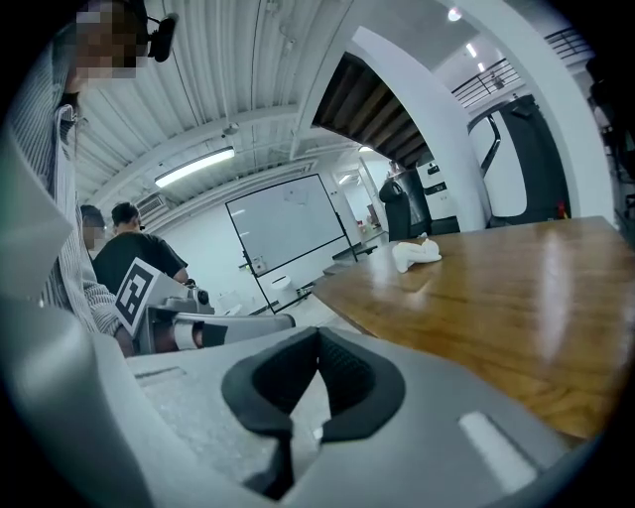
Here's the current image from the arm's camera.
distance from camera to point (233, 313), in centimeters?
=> 216.6 centimeters
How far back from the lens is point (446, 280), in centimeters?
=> 29.2 centimeters
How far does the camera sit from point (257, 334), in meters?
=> 0.104 meters
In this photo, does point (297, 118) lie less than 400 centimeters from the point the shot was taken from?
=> Yes
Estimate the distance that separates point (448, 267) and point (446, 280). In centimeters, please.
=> 6.9 centimeters
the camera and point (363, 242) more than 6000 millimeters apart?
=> No
